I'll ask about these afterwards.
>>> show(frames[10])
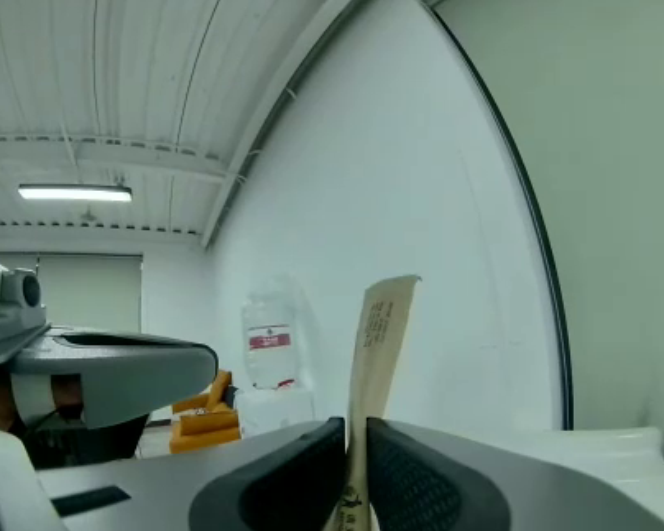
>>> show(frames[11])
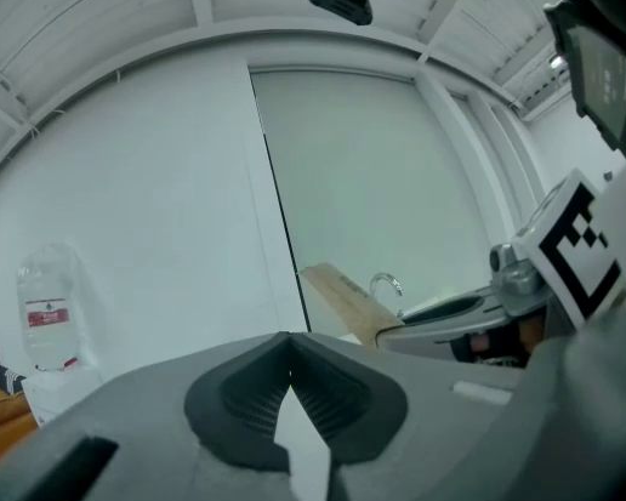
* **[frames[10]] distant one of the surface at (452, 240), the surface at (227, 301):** surface at (227, 301)
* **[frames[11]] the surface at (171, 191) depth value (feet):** 2.0
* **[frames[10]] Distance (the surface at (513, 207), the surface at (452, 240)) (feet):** 0.6
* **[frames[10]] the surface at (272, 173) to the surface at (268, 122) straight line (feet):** 1.9
